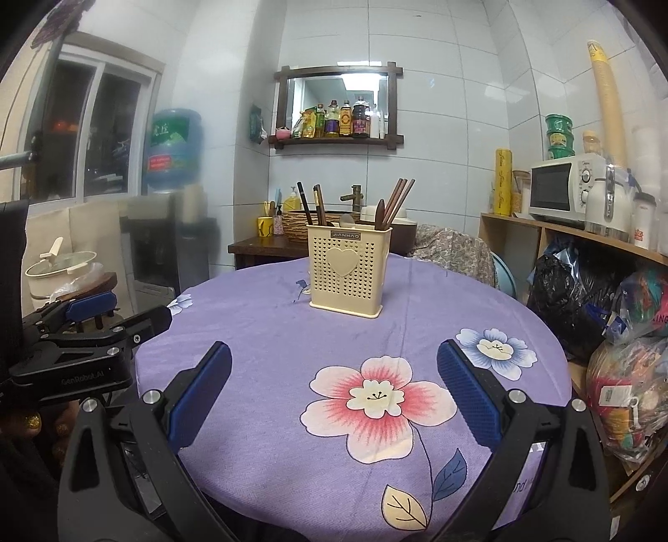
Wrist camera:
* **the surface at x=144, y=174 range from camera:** 0.979 m
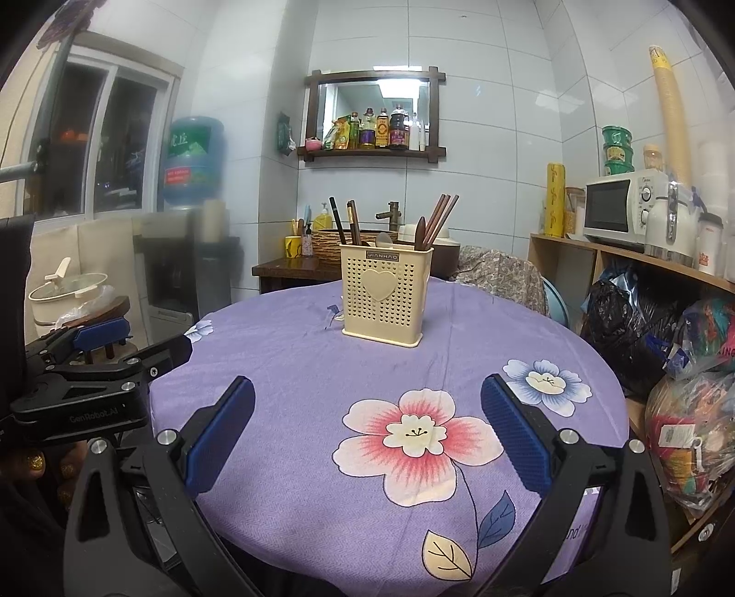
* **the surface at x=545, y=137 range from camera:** 1.141 m
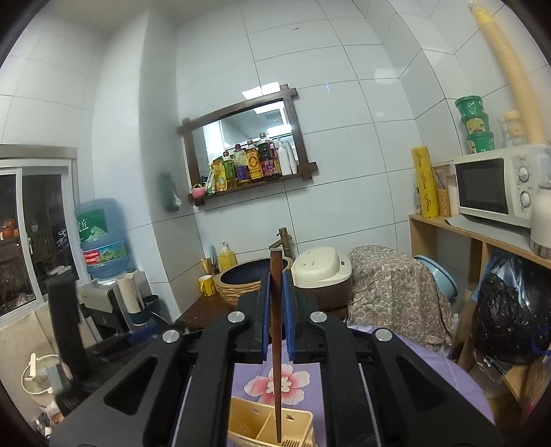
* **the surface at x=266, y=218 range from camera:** 1.209 m
